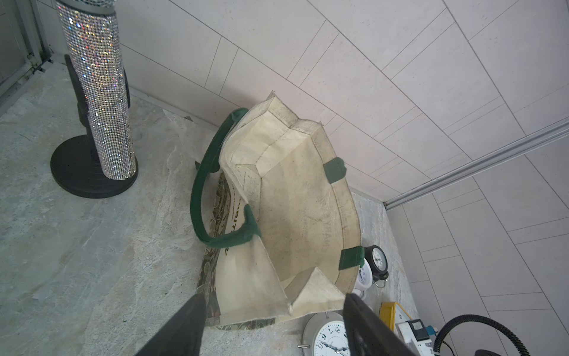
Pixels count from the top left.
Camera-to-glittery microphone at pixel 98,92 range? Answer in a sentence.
The camera is separated from the glittery microphone at pixel 98,92 by 191 mm.

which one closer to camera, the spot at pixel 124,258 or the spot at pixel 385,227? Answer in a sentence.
Looking at the spot at pixel 124,258 and the spot at pixel 385,227, what sits nearer the lens is the spot at pixel 124,258.

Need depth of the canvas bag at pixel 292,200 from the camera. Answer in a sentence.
The image puts the canvas bag at pixel 292,200 at a depth of 428 mm.

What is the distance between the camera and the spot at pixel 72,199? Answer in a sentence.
Looking through the camera, the spot at pixel 72,199 is about 307 mm away.

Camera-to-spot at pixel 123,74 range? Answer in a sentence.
The scene depth at the spot at pixel 123,74 is 198 mm.

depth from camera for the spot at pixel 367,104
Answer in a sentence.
Looking through the camera, the spot at pixel 367,104 is about 518 mm away.

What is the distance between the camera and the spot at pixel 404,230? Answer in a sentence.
Along the camera's viewing axis, the spot at pixel 404,230 is 819 mm out.

